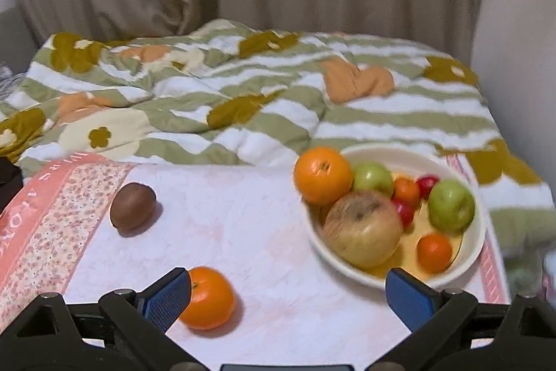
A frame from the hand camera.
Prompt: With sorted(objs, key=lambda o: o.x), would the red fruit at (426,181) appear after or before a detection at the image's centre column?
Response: after

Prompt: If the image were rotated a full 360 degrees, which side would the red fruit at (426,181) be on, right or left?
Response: right

